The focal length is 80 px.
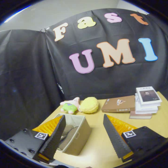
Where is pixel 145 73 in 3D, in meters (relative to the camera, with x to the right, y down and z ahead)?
(0.662, -0.141, 0.623)

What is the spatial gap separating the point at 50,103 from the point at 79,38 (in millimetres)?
997

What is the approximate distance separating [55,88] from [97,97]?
593mm

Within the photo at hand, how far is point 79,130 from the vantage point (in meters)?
0.291

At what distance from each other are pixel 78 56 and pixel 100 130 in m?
0.908

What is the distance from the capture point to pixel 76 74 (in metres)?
1.002

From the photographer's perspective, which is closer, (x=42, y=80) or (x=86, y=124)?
(x=86, y=124)

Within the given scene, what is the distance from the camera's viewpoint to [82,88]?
41.15 inches

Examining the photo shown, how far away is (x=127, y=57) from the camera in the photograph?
0.665 meters

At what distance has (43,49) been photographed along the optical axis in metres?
0.891

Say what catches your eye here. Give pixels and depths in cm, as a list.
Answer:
- shoe (70, 133): 39.9 cm

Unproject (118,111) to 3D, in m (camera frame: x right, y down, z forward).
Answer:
(0.259, 0.229, 0.497)

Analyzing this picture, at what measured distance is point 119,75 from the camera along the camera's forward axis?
77.8 centimetres

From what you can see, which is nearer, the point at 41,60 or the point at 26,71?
the point at 26,71

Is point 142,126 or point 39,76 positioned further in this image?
point 39,76

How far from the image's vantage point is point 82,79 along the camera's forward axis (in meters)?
0.996

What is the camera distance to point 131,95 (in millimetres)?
567

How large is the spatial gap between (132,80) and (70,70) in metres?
0.788
